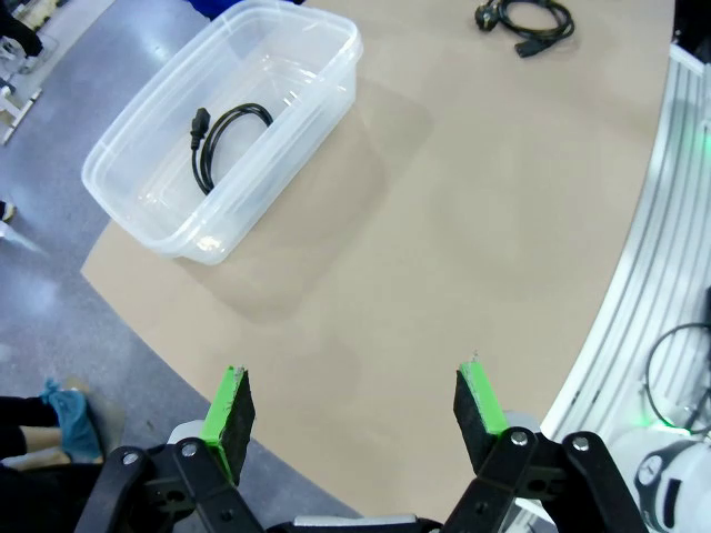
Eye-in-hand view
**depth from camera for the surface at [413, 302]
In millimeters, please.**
417

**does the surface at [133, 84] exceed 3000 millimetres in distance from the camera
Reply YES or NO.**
NO

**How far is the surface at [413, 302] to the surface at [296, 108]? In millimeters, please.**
232

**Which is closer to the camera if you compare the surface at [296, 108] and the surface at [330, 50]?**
surface at [296, 108]

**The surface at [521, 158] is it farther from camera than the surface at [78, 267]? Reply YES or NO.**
NO

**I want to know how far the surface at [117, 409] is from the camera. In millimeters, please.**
1365

